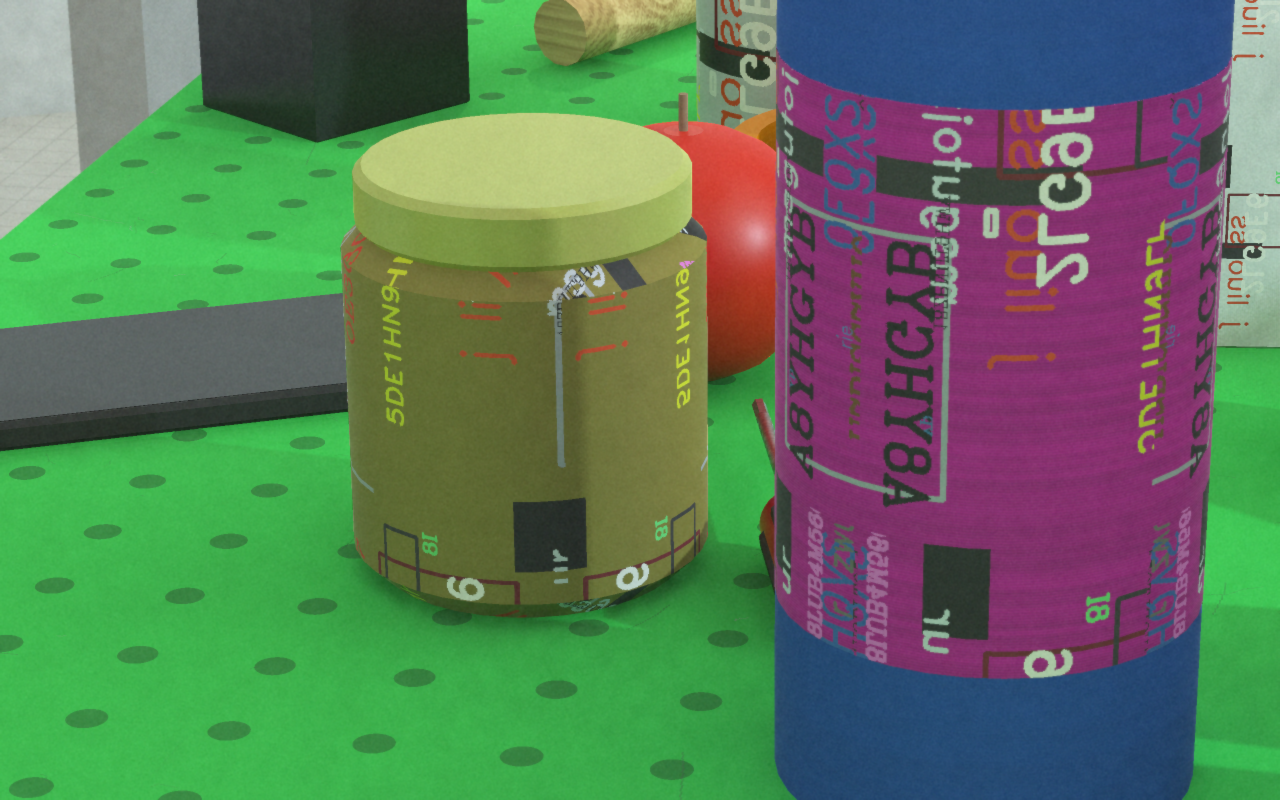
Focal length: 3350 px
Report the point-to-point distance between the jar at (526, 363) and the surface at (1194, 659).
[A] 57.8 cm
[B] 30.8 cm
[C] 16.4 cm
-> C
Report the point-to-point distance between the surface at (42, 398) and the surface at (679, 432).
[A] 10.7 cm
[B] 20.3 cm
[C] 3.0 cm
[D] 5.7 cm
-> B
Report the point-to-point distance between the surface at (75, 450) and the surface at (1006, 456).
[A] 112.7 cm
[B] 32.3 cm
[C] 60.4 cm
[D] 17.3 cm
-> B
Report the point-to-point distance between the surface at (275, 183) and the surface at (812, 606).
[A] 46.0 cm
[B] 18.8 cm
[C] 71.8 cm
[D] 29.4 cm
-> A
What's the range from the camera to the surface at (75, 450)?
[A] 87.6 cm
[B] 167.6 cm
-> A
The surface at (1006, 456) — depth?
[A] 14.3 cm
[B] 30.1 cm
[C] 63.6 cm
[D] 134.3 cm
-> C
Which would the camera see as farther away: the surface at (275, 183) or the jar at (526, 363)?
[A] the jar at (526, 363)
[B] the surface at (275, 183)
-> B
